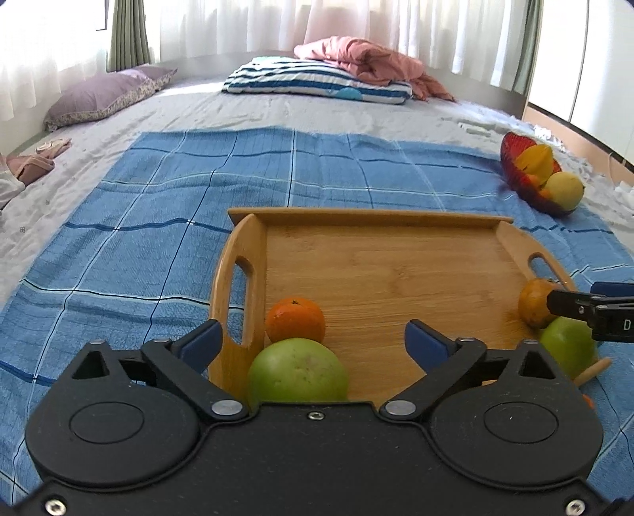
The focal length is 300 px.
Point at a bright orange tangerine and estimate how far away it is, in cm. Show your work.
Location: (295, 320)
Edges: (265, 320), (324, 320)
Apparent span = 324 - 265 = 59 px
Physical span ≈ 4.0 cm
Depth = focal length × physical span / apparent span = 300 × 4.0 / 59 = 20.3 cm
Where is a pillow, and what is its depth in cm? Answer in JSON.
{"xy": [313, 81], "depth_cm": 92.7}
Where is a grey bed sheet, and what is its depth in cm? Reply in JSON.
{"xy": [198, 107], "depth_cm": 78.9}
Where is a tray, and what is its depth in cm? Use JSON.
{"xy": [380, 254], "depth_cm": 29.8}
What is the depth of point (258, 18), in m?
1.144
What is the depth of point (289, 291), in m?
0.253
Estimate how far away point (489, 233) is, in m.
0.347
